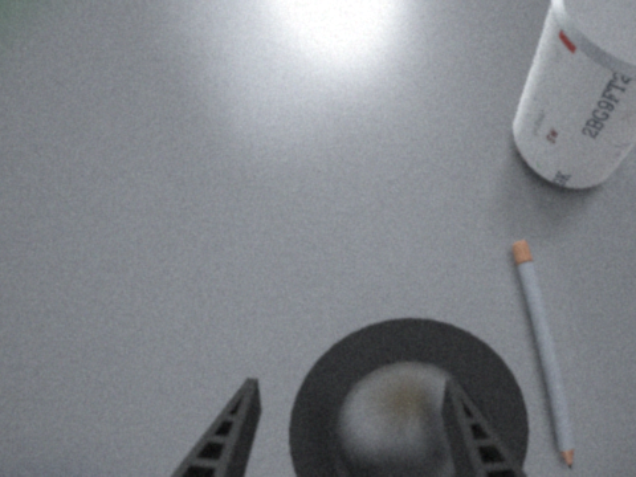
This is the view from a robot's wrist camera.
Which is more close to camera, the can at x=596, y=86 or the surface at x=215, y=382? can at x=596, y=86
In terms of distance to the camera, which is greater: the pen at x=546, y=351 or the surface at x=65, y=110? surface at x=65, y=110
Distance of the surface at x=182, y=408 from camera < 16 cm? Nope.
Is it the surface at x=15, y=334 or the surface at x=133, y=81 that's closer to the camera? surface at x=15, y=334
